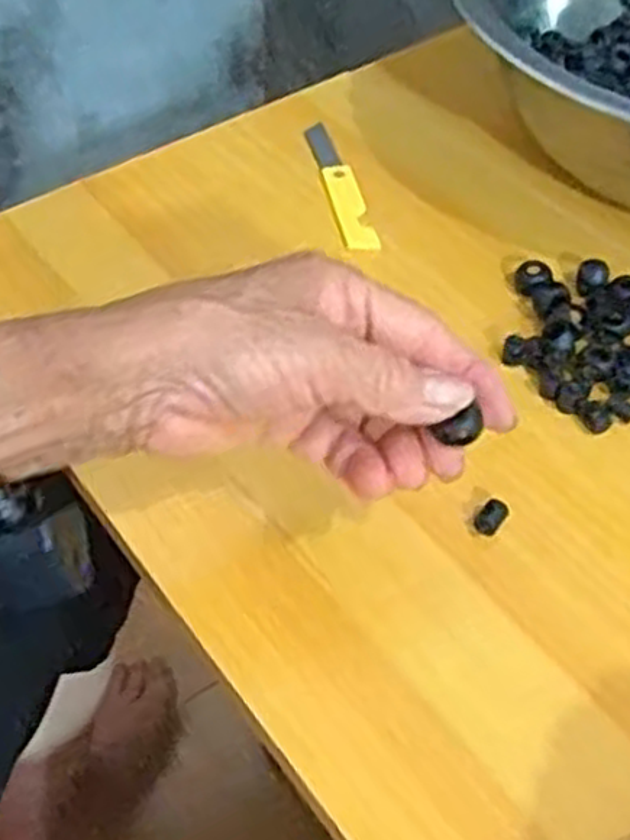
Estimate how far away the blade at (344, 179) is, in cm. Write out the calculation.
Endpoints: (317, 122), (367, 252)
True size ≈ 7.8 cm
Apparent size = √((367 - 317)² + (252 - 122)²) = 139 px
Focal length ≈ 980 px
Distance from the camera = focal length · true size / apparent size = 980 · 7.8 / 139 = 55.0 cm
